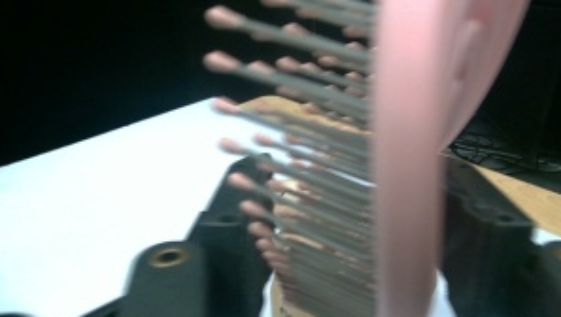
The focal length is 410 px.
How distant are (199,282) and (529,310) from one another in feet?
0.181

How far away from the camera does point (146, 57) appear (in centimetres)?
103.0

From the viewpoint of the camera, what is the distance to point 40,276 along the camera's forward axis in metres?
0.289

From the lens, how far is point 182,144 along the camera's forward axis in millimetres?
448

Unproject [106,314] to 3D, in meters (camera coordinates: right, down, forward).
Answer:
(-0.027, 0.024, 0.066)

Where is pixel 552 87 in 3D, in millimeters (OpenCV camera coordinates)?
(936, -244, 1332)

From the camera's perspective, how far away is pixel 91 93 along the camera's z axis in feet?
3.155

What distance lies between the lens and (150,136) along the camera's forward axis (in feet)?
1.534

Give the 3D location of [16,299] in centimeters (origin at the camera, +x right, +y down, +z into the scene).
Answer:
(-16.6, 8.9, 27.2)

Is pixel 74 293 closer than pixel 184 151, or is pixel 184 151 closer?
pixel 74 293

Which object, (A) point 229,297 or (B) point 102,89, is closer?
(A) point 229,297

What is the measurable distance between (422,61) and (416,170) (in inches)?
0.55

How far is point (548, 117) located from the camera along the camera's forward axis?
54.19 inches

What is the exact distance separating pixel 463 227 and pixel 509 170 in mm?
1715

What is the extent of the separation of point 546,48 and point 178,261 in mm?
1616

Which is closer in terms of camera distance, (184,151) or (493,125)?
(184,151)

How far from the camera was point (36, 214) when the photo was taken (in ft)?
1.152

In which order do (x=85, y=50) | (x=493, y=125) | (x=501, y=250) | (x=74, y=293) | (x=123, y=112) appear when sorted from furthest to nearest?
(x=493, y=125), (x=123, y=112), (x=85, y=50), (x=74, y=293), (x=501, y=250)

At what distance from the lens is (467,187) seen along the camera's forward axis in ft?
0.267

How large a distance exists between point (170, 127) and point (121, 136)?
0.053 meters

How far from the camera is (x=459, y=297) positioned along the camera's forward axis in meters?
0.080

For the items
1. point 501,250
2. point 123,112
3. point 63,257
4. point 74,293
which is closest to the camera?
point 501,250

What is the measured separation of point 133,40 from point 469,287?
1.041 m
